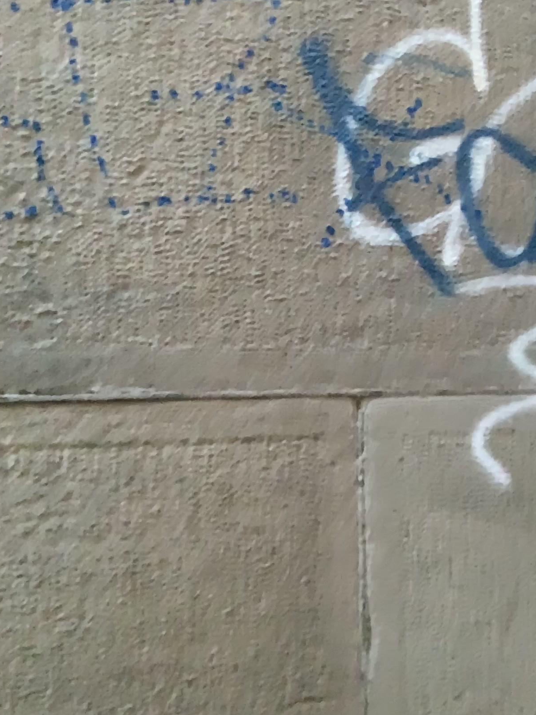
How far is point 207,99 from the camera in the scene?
108 centimetres

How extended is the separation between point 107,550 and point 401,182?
741 millimetres

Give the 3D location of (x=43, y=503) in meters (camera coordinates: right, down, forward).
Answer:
(-0.32, 0.21, 1.04)

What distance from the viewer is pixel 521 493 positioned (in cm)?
121

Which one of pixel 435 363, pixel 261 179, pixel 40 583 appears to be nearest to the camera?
pixel 40 583

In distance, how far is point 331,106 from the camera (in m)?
1.13

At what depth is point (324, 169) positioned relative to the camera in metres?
1.13

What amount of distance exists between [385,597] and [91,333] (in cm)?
63

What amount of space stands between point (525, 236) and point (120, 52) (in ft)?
2.41

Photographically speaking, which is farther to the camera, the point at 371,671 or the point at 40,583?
the point at 371,671

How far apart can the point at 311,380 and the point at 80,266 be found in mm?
395

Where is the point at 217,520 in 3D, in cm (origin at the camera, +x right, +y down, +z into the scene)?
(-8, 25, 109)

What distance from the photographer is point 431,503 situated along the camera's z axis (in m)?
1.17

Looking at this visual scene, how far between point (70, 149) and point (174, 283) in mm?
248

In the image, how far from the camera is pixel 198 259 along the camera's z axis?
1.08 m

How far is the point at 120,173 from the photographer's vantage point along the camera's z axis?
3.47 feet

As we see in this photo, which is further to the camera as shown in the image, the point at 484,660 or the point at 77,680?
the point at 484,660

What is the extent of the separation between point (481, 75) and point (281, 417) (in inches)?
26.7

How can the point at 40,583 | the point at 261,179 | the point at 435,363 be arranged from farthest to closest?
the point at 435,363 → the point at 261,179 → the point at 40,583

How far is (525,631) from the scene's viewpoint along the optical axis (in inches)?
47.9

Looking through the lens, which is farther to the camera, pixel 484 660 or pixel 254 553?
pixel 484 660

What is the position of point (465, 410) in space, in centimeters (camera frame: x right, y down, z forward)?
(33, 9, 119)

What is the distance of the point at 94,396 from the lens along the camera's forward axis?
1.05 m
